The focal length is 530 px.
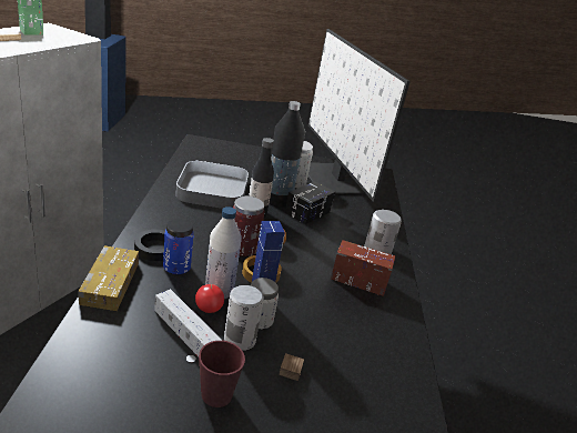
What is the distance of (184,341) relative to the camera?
3.486ft

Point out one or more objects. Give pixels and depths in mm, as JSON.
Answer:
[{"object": "can", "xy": [243, 316], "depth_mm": 1025}, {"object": "box", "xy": [183, 321], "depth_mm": 1053}, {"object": "tray", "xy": [211, 183], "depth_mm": 1660}]

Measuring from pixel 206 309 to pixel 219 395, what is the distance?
9.37 inches

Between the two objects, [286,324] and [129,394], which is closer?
[129,394]

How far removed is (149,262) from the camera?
4.158 feet

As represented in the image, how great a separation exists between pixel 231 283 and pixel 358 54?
842 millimetres

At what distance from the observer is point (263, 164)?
145.6 cm

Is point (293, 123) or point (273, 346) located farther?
point (293, 123)

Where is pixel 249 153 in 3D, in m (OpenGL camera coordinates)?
(-0.143, 0.225, -1.909)

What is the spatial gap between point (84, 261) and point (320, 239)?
1.247 metres

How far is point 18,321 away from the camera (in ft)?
6.665

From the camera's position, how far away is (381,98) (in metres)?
1.510

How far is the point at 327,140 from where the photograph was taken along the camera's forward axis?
72.91 inches

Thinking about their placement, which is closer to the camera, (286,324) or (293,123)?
(286,324)

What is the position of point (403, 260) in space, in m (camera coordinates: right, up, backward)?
(0.304, -0.117, -1.471)

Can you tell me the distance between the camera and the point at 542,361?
2.432 m

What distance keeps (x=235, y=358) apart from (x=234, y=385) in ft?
0.160

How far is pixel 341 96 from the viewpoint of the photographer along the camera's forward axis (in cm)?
174.8
